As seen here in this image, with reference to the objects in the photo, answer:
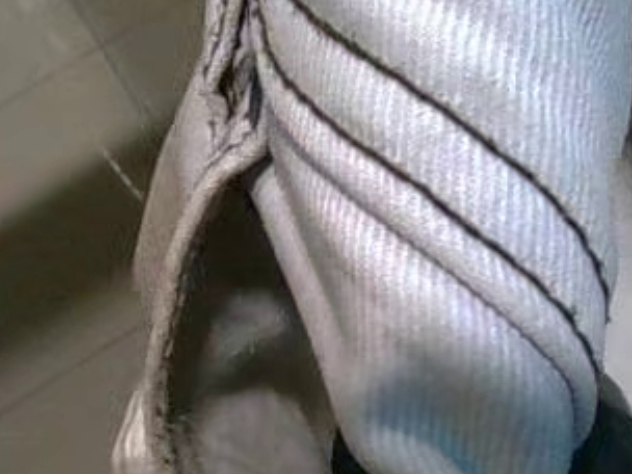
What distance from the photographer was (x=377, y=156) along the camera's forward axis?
0.213 ft

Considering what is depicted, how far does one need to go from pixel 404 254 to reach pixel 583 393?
0.017 m

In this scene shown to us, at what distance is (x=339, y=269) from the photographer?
6.6cm

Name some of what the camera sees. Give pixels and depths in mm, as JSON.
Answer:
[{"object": "denim", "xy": [450, 242], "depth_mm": 60}]

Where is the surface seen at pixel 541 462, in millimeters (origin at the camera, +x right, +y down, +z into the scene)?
(16, 16, 58)

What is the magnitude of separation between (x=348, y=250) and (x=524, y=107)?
0.68 inches

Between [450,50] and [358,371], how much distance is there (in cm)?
2.5

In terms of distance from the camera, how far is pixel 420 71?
0.065m

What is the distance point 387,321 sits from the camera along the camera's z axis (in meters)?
0.060

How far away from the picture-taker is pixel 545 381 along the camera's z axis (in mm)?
58

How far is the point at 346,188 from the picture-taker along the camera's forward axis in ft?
0.220

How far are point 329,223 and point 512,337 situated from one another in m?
0.018

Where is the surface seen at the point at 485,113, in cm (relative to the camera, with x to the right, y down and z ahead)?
(1.3, -0.9, 6.3)

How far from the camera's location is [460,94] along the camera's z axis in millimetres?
64

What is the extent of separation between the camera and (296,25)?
7.5 cm
